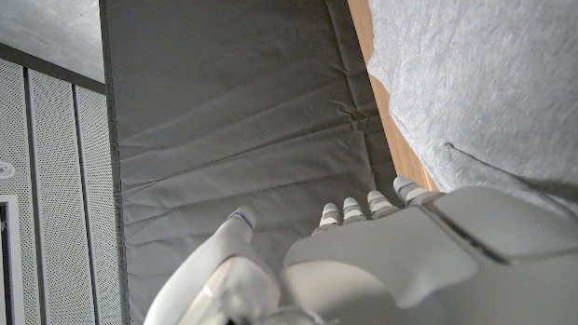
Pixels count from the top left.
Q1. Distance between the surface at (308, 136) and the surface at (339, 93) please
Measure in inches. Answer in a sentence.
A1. The estimated distance from the surface at (339, 93) to the surface at (308, 136) is 5.0 in.

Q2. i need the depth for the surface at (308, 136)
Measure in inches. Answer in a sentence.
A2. From the viewpoint of this photo, the surface at (308, 136) is 21.1 in away.

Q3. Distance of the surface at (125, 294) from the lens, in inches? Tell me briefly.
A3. The depth of the surface at (125, 294) is 24.2 in.

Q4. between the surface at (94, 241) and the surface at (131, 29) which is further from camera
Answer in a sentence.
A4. For the surface at (94, 241) versus the surface at (131, 29), the deeper object is the surface at (94, 241).

